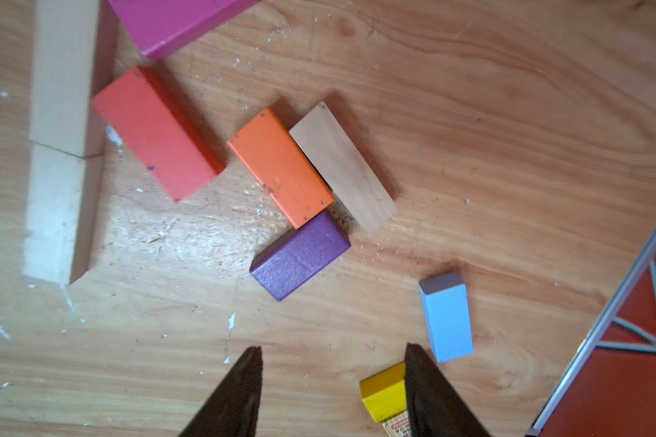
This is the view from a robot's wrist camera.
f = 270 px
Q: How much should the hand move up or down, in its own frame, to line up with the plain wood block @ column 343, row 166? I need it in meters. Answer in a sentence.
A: The TCP, moving up or down in the gripper's own frame to center on the plain wood block @ column 343, row 166, needs to go 0.04 metres up.
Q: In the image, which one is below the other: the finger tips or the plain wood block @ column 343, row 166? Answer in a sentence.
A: In the image, the finger tips are below the plain wood block @ column 343, row 166.
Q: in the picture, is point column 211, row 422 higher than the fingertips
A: No.
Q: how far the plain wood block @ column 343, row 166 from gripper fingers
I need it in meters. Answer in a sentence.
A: Distance from the claw tips to the plain wood block @ column 343, row 166 is estimated at 0.10 metres.
